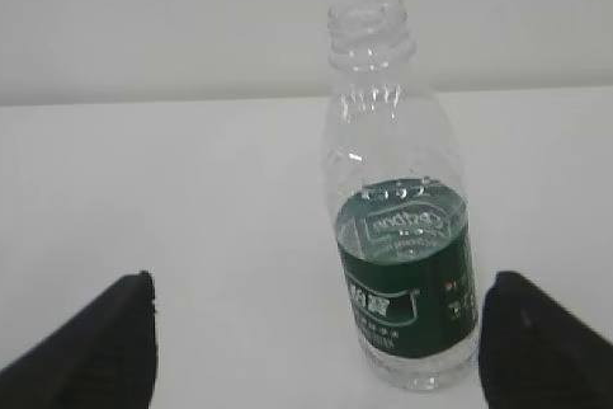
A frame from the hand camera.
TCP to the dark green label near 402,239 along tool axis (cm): 11.5
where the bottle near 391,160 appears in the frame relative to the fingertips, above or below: above
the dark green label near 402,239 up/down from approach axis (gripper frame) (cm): down: 5.9
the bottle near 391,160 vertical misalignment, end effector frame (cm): down: 2.8
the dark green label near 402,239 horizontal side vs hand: right
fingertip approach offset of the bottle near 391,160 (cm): 12.4
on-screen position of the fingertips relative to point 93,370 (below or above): above
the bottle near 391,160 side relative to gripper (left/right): right
